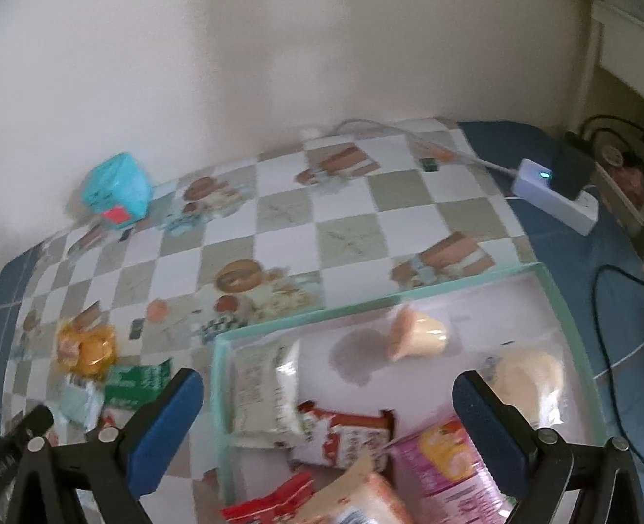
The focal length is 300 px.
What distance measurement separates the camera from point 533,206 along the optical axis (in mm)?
289

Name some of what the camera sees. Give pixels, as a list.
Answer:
- glass-walled tray (370, 307)

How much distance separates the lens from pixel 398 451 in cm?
14.7

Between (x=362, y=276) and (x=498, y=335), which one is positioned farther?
(x=362, y=276)

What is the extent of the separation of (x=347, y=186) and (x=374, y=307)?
0.550 ft

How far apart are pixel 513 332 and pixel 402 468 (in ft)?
0.49

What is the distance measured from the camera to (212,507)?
17.2cm

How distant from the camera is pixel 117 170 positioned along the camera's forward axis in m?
0.33

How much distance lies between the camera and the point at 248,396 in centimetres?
20.1

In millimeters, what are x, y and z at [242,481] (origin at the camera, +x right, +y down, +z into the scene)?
(-63, 169, 183)

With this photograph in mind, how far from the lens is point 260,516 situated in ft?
0.46

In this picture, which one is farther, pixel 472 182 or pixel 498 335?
pixel 472 182

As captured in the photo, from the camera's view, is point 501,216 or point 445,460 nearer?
point 445,460

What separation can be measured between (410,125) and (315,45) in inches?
6.72

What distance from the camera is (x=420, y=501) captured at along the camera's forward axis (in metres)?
0.14

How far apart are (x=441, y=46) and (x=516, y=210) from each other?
0.24 m

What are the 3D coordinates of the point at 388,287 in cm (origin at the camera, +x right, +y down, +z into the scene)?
(5.9, 2.2, 26.1)

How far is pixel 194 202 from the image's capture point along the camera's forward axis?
1.252 feet
